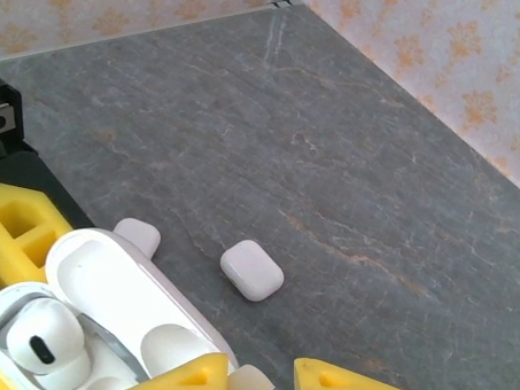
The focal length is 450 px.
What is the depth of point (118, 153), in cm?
50.6
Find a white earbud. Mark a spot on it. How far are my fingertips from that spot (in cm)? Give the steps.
Where the fingertips would meet: pixel (268, 378), depth: about 9.3 cm
White earbud: pixel (46, 338), depth: about 9.9 cm
Ahead = object depth - fingertip depth = 9.9 - 9.3 = 0.6 cm
Right of the fingertips: about -4.9 cm
Down from the fingertips: about -0.7 cm
Straight-line distance = sqrt(ahead^2 + right^2 + down^2) = sqrt(0.6^2 + (-4.9)^2 + (-0.7)^2) = 5.0 cm
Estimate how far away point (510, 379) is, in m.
0.42
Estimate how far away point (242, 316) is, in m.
0.41
